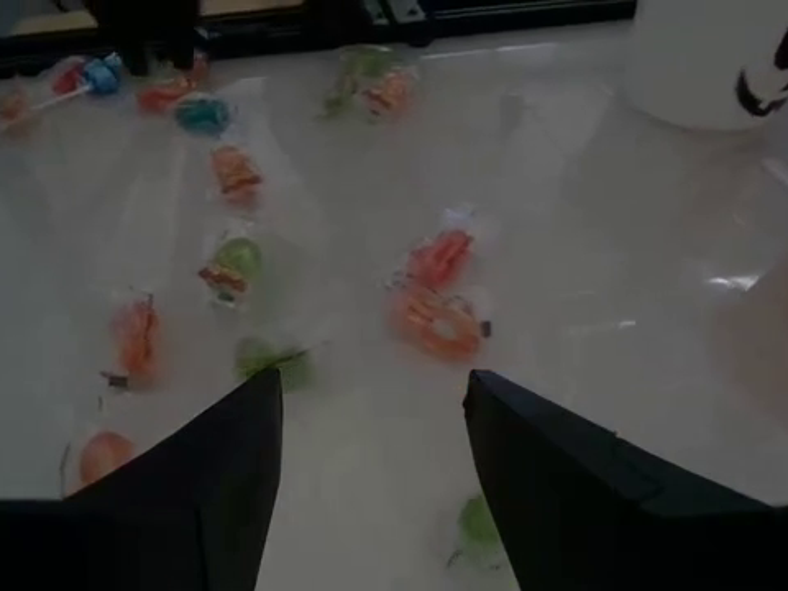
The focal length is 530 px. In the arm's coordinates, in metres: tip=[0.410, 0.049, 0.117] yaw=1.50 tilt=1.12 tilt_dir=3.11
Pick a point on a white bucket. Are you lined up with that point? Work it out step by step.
White bucket: at (724, 56)
Going straight down, the gripper lands at: (386, 572)
Gap right in the image ≈ 0.243 m
Gap up in the image ≈ 0.291 m
Image right, in the arm's axes = (cos(yaw), sin(yaw)) = (cos(1.50), sin(1.50)) = (0.071, 0.997)
Image up, in the arm's axes = (-sin(yaw), cos(yaw)) = (-0.997, 0.071)
Move = gap right × image right + gap up × image up = 0.243 × (0.071, 0.997) + 0.291 × (-0.997, 0.071) = (-0.273, 0.263) m
New position = tip + move = (0.410, 0.049) + (-0.273, 0.263) = (0.137, 0.312) m
Length of the move = √((-0.273)² + 0.263²) = 0.379 m
Lined up (within 0.02 m)? 0.379 ≥ 0.02, so no
